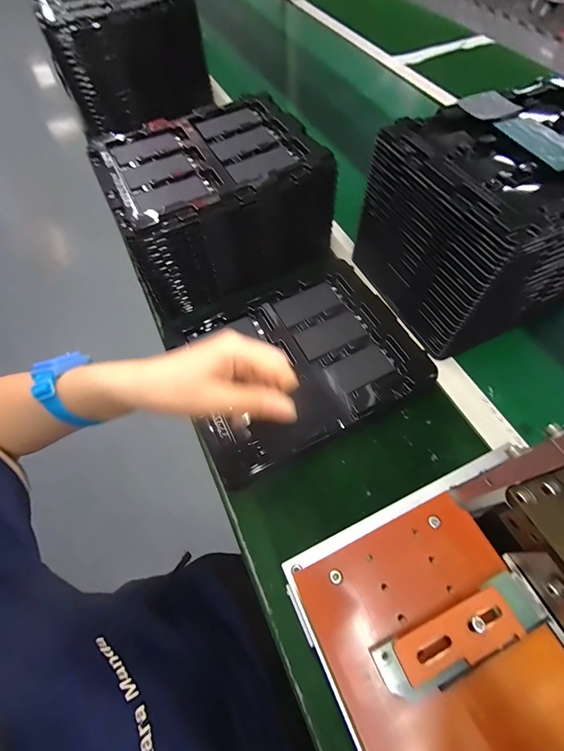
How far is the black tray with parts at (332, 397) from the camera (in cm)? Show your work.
Endpoints: (196, 426), (396, 318)
Real span ≈ 28.2 cm
Apparent span = sqrt((396 - 196)^2 + (426 - 318)^2) = 227 px
Focal length ≈ 340 px
Distance = focal length * real span / apparent span = 340 * 28.2 / 227 = 42.2 cm
